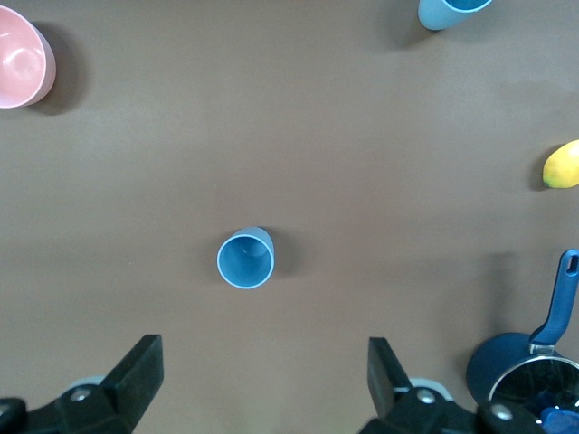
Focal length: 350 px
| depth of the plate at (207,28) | Not in the image |
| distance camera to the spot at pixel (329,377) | 63.5 cm |
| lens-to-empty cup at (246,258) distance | 58.0 cm |
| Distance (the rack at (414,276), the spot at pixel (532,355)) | Not in the image |
